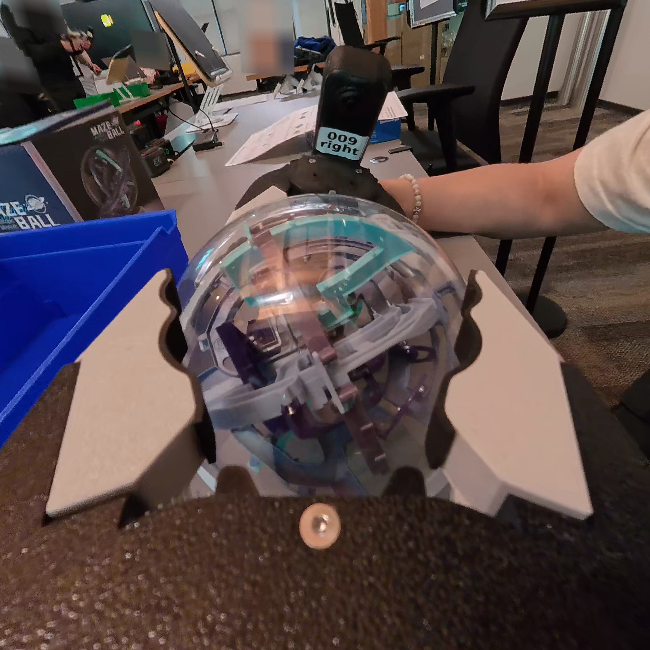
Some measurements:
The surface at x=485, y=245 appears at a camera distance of one hundred fifty-nine centimetres.
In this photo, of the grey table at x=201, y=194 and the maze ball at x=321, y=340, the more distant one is the grey table.
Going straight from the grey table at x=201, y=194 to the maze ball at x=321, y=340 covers sixty-one centimetres.
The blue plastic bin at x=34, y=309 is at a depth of thirty-six centimetres.
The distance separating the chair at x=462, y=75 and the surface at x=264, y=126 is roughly seventy-two centimetres.
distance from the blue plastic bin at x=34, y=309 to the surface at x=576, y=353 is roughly one hundred thirty-eight centimetres
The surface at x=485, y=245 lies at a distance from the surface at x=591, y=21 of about two hundred ninety-seven centimetres.
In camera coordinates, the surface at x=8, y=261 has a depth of thirty-three centimetres.
